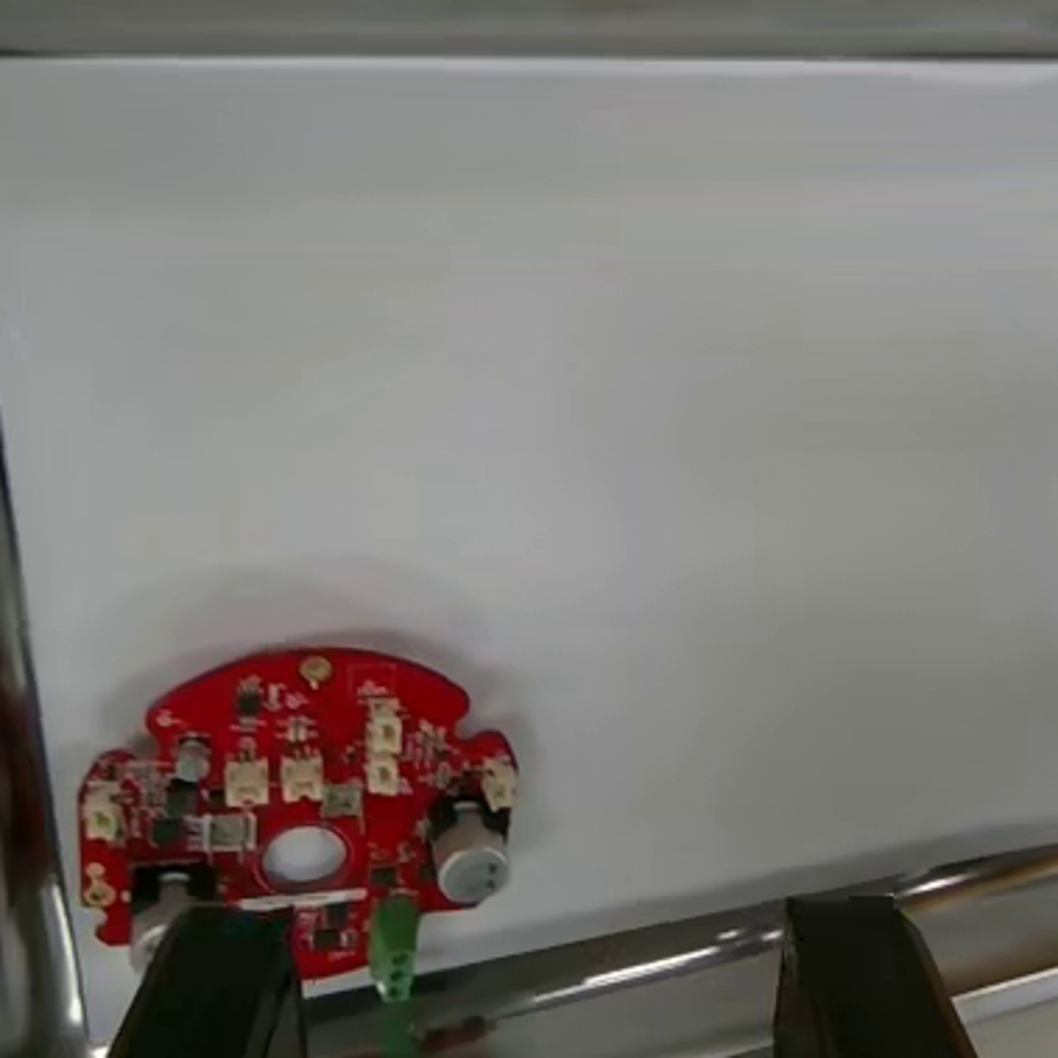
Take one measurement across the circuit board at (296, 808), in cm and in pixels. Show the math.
Physical size: about 8.6 cm
Edges: (89, 770), (504, 847)
Size in pixels = sqrt((504 - 89)^2 + (847 - 770)^2) = 422 px
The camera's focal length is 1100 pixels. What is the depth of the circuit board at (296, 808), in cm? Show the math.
Distance from the camera = focal length * physical size / size in pixels = 1100 * 8.6 / 422 = 22.4 cm
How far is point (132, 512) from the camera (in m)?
0.220
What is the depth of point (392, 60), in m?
0.216
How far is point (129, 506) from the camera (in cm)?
22.0
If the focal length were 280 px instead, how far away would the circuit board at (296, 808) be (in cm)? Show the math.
Distance from the camera = focal length * physical size / size in pixels = 280 * 8.6 / 422 = 5.7 cm
